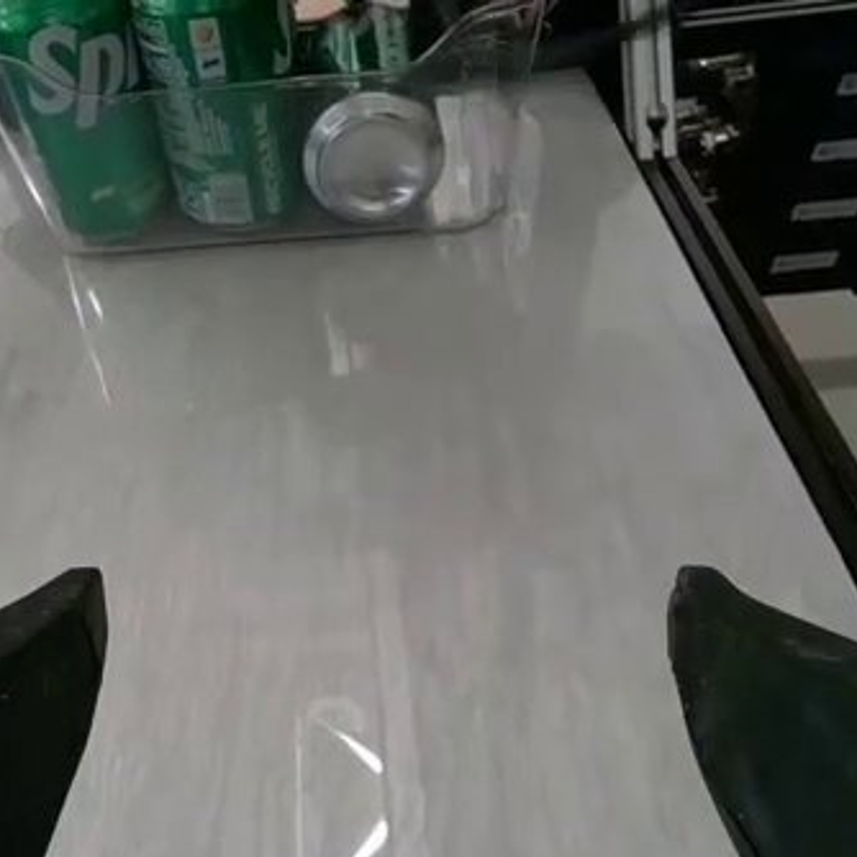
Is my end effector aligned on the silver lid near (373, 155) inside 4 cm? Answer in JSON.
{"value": false}
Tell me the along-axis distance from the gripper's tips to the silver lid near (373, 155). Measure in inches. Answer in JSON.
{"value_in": 11.8}
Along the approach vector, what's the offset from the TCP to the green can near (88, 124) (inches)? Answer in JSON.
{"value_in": 11.6}
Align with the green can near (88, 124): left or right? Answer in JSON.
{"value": "left"}
